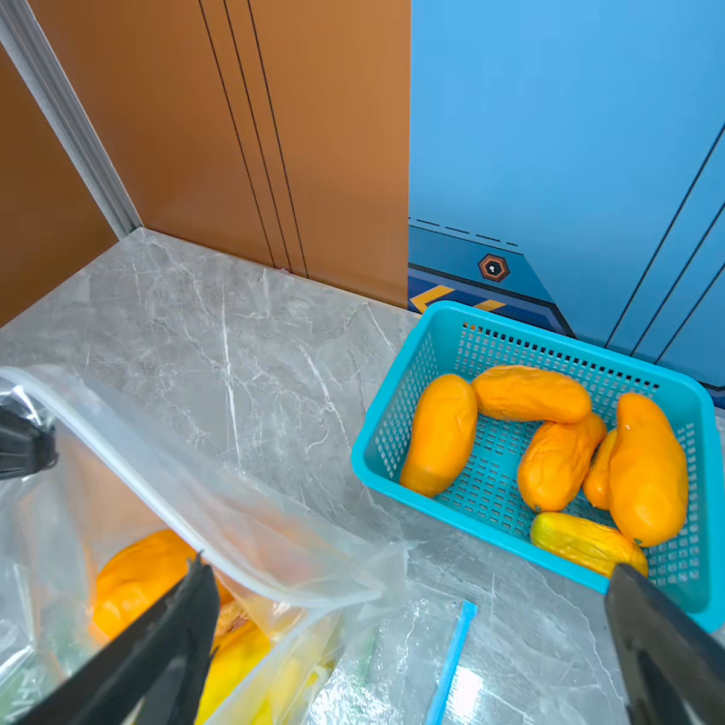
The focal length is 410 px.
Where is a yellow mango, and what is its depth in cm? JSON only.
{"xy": [519, 394], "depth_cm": 49.9}
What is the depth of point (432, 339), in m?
0.548
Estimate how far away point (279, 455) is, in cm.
52.6
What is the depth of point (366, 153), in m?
0.545
